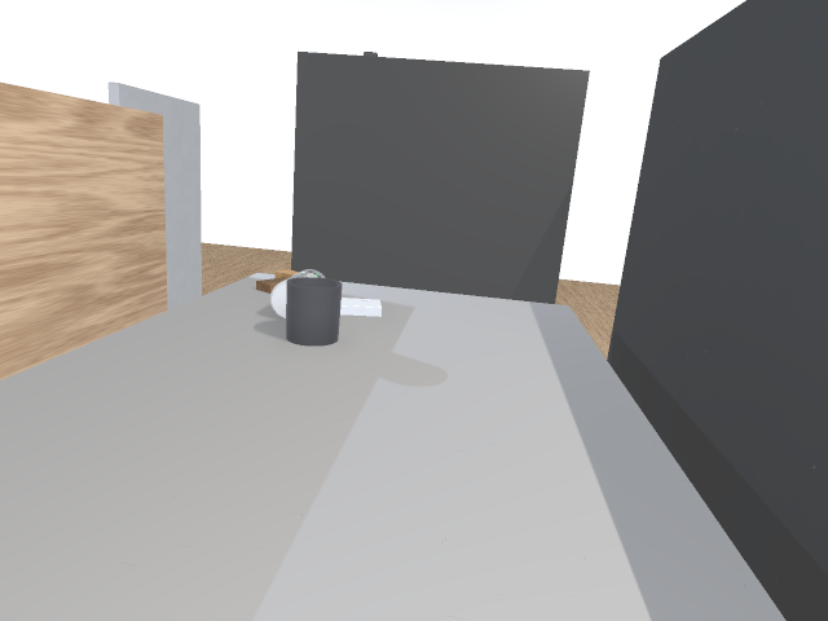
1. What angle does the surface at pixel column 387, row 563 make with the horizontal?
0°
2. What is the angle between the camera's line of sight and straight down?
76°
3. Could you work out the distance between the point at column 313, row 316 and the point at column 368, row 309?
0.203 meters
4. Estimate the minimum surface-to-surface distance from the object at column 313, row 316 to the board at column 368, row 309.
0.093 meters
